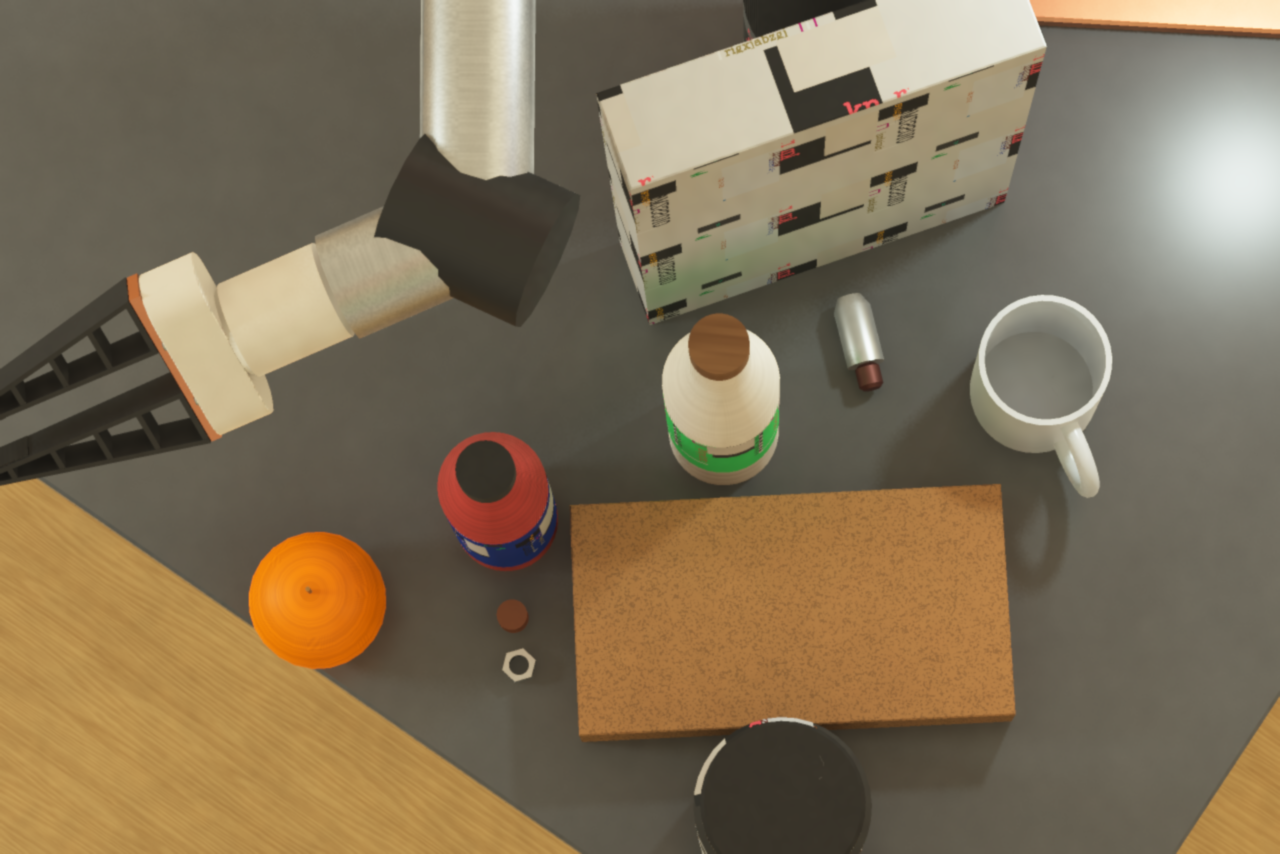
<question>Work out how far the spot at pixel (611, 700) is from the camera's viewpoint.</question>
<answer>6.3 feet.</answer>
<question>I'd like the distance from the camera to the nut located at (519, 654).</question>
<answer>6.4 feet.</answer>
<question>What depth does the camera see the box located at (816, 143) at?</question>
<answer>5.7 feet.</answer>
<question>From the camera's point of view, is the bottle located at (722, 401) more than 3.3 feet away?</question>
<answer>Yes.</answer>
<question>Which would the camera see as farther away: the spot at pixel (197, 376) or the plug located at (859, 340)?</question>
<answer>The plug located at (859, 340).</answer>
